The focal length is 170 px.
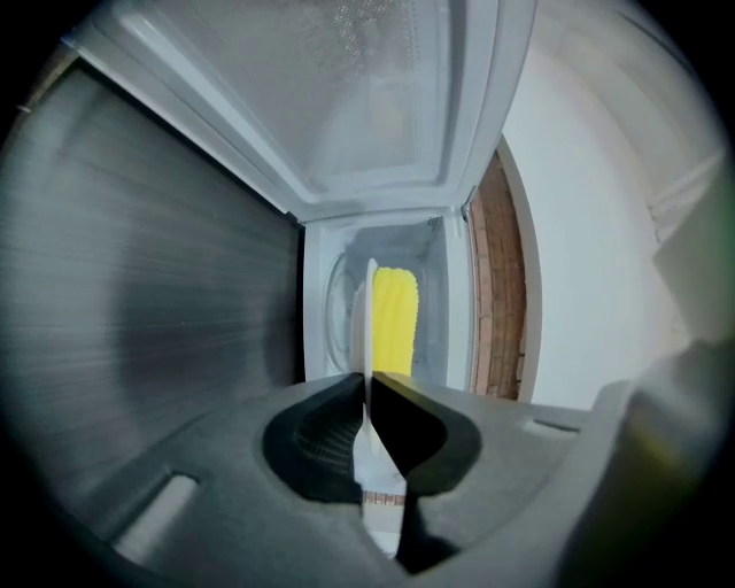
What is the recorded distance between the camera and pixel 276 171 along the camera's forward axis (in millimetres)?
134

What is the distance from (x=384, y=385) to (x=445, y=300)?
0.165 metres

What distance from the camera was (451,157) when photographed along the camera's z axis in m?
0.121

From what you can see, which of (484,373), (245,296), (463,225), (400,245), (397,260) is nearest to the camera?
(245,296)

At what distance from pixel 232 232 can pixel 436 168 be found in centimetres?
20.7

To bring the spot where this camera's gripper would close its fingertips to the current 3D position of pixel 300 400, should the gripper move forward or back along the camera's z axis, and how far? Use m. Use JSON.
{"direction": "back", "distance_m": 0.041}

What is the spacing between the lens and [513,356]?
58.7 centimetres

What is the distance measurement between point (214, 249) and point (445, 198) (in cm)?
24.7

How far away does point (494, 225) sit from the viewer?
625 mm

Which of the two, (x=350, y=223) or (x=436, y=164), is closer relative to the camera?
(x=436, y=164)

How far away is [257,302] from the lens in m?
0.176

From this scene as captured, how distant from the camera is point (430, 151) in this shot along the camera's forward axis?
119mm

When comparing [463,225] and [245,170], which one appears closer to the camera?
[245,170]

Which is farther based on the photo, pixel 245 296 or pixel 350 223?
pixel 350 223

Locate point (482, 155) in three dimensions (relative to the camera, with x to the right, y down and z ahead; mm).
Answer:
(99, -118, 109)

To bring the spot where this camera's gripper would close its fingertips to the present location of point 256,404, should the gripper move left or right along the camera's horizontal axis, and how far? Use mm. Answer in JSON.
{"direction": "left", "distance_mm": 57}

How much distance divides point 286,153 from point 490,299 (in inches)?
30.82

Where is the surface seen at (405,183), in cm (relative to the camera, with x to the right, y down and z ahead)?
(4.1, -11.7, 16.5)

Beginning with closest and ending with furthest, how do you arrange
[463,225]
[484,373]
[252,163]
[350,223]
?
1. [252,163]
2. [463,225]
3. [350,223]
4. [484,373]

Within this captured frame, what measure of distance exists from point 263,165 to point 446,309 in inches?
10.22

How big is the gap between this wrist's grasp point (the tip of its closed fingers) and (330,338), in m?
0.148

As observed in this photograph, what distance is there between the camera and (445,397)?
70 millimetres

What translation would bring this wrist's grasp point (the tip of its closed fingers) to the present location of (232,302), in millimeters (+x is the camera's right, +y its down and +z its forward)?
(-139, -43, 33)

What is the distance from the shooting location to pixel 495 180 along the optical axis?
619 millimetres

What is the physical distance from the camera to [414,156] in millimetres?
128

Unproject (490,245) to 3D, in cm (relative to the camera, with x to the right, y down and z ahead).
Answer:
(52.0, -20.0, 62.9)

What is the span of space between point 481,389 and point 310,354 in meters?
0.769
